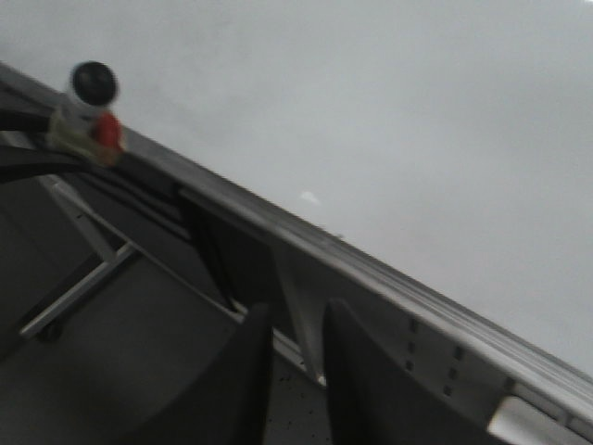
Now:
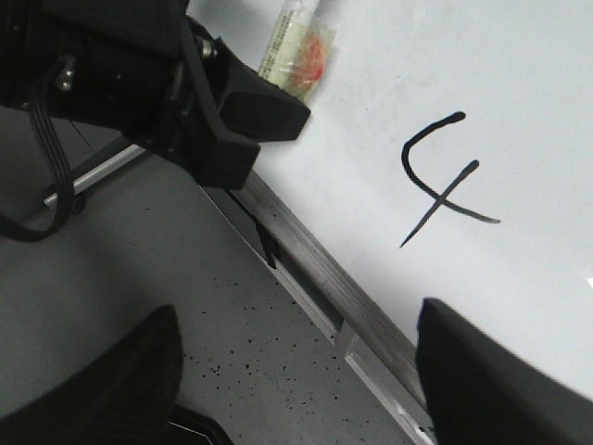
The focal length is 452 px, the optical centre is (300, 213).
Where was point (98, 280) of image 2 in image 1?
[80, 403]
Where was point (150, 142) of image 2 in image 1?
moved
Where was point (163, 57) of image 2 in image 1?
moved
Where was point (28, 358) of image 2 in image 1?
out of view
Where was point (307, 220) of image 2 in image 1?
[188, 150]
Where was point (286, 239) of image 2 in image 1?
[176, 170]
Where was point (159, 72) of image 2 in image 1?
moved
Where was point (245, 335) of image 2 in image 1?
hidden
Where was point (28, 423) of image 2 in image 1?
on the gripper
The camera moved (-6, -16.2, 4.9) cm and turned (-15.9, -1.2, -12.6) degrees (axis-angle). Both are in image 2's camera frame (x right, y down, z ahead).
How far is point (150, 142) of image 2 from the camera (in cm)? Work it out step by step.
Same point in image 1: it moved, so can't triangulate
Depth by eye ≈ 19.7 cm
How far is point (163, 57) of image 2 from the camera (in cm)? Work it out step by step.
Same point in image 1: it moved, so can't triangulate
Depth by eye ≈ 18.2 cm
